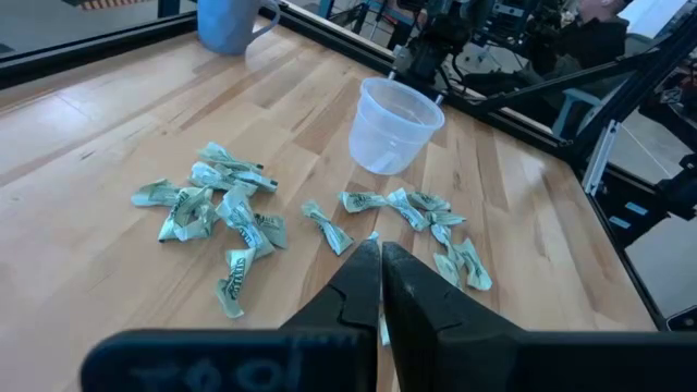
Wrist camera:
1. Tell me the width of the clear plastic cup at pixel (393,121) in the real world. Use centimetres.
9.0
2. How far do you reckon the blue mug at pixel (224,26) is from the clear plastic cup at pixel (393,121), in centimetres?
30.1
